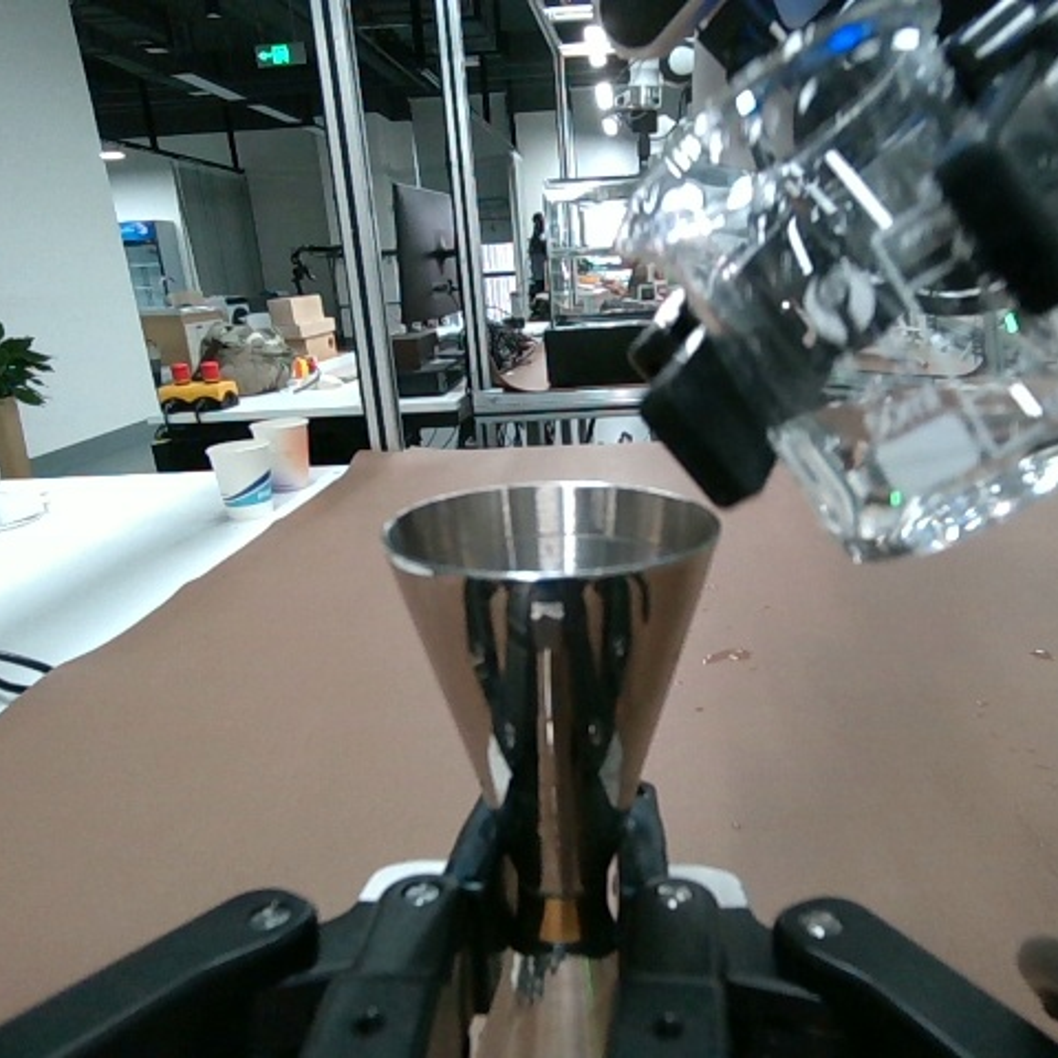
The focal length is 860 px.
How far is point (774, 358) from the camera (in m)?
0.165
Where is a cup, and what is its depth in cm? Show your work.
Position in the image: (241, 461)
Edge pixels: (219, 481), (271, 477)
Apparent size = √((271 − 219)² + (481 − 477)²) = 52 px
Physical size ≈ 5.8 cm
Distance from the camera = focal length × physical size ÷ apparent size = 860 × 5.8 ÷ 52 = 95.9 cm
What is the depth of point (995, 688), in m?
0.514
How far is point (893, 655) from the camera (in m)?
0.566
